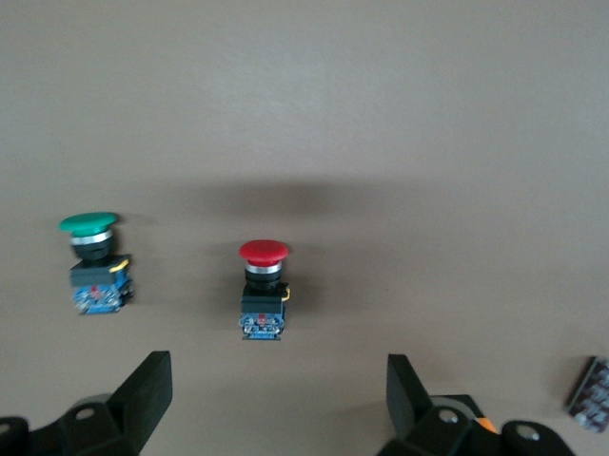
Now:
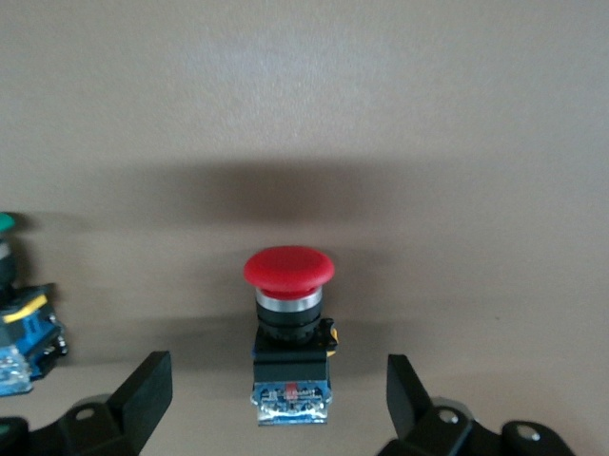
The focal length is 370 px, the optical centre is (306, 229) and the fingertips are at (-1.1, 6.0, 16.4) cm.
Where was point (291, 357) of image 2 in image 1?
[262, 299]
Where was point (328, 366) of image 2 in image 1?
[283, 306]
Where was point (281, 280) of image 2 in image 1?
[258, 256]
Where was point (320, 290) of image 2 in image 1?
[280, 263]
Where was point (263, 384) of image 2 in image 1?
[246, 314]
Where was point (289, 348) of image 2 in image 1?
[261, 294]
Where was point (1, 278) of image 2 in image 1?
[105, 249]
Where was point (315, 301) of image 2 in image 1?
[277, 269]
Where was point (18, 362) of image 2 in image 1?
[114, 294]
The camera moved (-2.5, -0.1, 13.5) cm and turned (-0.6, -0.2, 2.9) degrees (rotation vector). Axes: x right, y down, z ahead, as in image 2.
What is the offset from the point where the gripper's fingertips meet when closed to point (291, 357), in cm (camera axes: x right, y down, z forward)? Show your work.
Same point in image 1: (262, 299)
Lens distortion: small
With the camera's turn undone = (262, 299) rotated by (0.6, 0.2, -2.9) degrees = (267, 297)
Parallax in y = 297 - 357 = -60 px
Pixels from centre = 297 - 229 = 68 px
Depth = (focal length * move down - pixels from centre * move ahead) / parallax = (370 * (-0.1) - 68 * 13.5) / (-60) = (-37 - 918) / (-60) = -955 / (-60) = 15.9 cm
Right of the camera = (x - centre x) * depth / focal length = (291 - 306) * 15.9 / 370 = -0.6 cm
Down from the camera = (y - centre y) * depth / focal length = (357 - 229) * 15.9 / 370 = 5.5 cm
From the fingertips = (right, down, depth) - fingertips = (-0.6, 5.5, 15.9) - (-1.1, 6.0, 16.4) = (0.5, -0.5, -0.5) cm
Is that point where the fingertips would close? yes
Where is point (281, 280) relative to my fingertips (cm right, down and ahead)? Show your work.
Same point in image 1: (258, 256)
Lens distortion: small
With the camera's turn undone = (258, 256) rotated by (0.6, 0.2, -2.9) degrees = (261, 254)
Parallax in y = 254 - 280 = -26 px
Pixels from centre = 254 - 229 = 25 px
Depth = (focal length * move down - pixels from centre * move ahead) / parallax = (370 * (-0.1) - 25 * 13.5) / (-26) = (-37 - 337.5) / (-26) = -374.5 / (-26) = 14.4 cm
Right of the camera = (x - centre x) * depth / focal length = (281 - 306) * 14.4 / 370 = -1.0 cm
Down from the camera = (y - centre y) * depth / focal length = (280 - 229) * 14.4 / 370 = 2.0 cm
From the fingertips = (right, down, depth) - fingertips = (-1.0, 2.0, 14.4) - (-1.1, 6.0, 16.4) = (0.1, -4.0, -2.0) cm
Is that point where the fingertips would close? no
